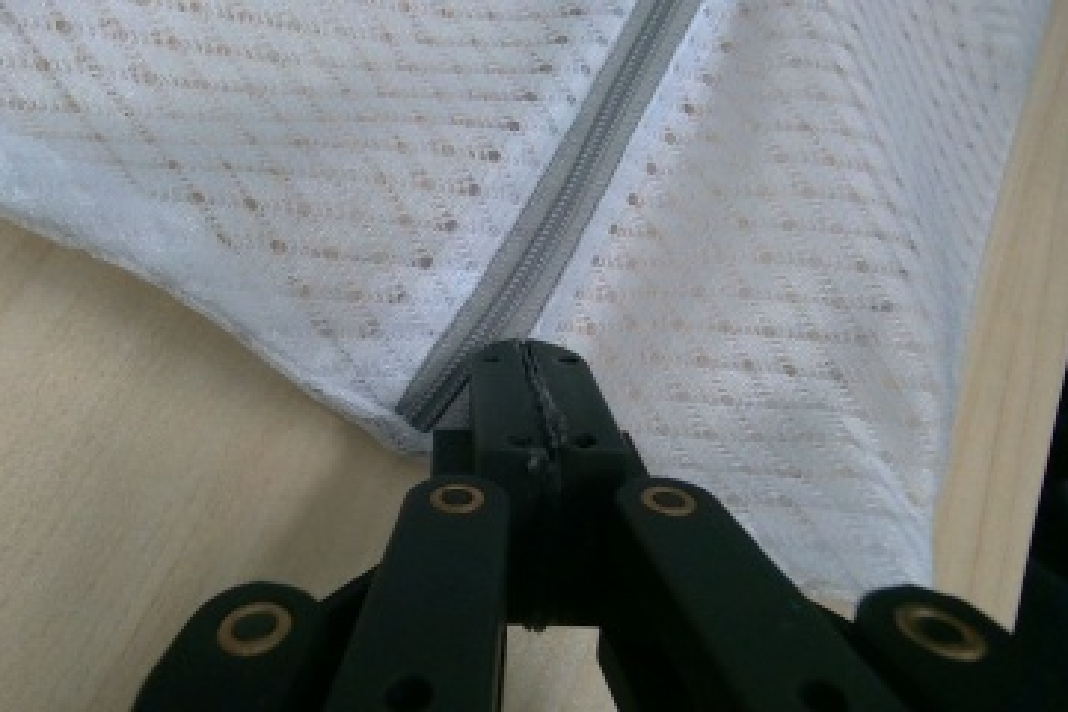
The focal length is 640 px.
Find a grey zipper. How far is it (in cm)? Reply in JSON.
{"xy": [550, 223], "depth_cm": 12.5}
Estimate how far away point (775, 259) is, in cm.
13.3
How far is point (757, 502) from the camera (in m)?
0.120
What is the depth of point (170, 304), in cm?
10.9
